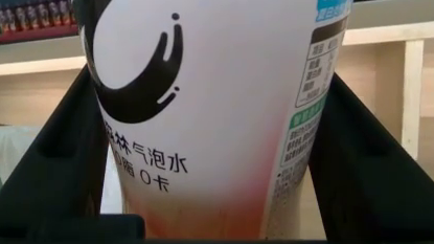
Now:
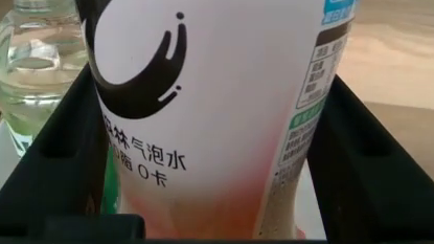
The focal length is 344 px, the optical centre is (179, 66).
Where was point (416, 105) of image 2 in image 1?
hidden
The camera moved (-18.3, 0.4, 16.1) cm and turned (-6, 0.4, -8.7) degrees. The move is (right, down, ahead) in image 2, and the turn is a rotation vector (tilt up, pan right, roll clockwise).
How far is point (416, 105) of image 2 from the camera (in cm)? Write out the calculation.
Match in image 1: hidden, so can't triangulate
Estimated depth ≈ 43.9 cm
